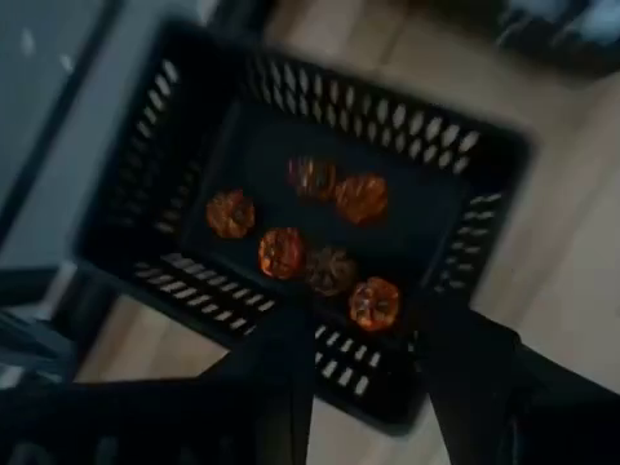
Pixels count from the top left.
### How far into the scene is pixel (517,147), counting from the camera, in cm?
~12.9 centimetres

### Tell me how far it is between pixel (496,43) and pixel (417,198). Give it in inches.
~3.0 inches

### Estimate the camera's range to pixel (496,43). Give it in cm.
~17.9 centimetres

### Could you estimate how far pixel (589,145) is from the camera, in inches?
~6.5 inches

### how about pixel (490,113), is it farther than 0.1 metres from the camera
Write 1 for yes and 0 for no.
1

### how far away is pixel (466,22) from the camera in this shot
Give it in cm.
~18.0 centimetres

